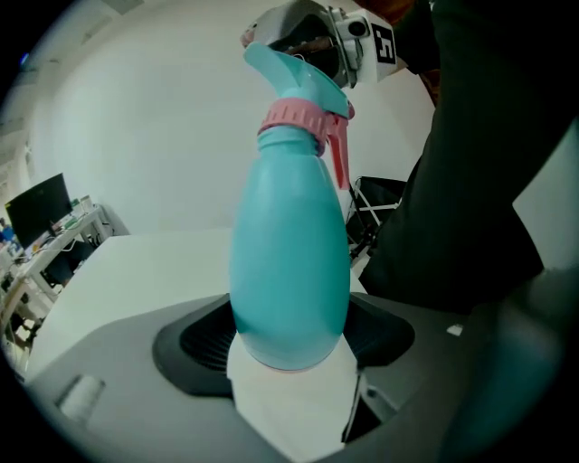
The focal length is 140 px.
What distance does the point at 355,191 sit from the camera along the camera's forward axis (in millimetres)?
1080

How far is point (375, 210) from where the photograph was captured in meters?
0.92

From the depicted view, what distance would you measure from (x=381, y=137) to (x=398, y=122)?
0.910ft

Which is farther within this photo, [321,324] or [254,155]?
[254,155]

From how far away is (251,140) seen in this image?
796mm

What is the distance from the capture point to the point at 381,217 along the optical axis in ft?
2.87

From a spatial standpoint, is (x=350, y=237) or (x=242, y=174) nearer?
(x=242, y=174)

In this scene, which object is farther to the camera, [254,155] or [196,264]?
[254,155]

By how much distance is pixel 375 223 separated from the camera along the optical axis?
0.92 meters

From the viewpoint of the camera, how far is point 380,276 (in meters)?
0.24

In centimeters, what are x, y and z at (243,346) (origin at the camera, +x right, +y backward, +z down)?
(-6.0, -14.3, 15.6)

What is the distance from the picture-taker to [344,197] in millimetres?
1172

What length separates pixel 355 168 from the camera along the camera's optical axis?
103.6 centimetres

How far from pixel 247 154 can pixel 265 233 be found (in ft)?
3.22

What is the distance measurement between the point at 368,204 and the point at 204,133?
1.28 meters

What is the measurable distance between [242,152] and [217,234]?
28.53 inches

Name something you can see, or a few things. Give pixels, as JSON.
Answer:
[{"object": "pink trigger", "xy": [340, 157]}, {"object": "pink collar", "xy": [294, 118]}]

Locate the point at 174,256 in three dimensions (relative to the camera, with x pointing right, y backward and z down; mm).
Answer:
(-275, -268, 65)
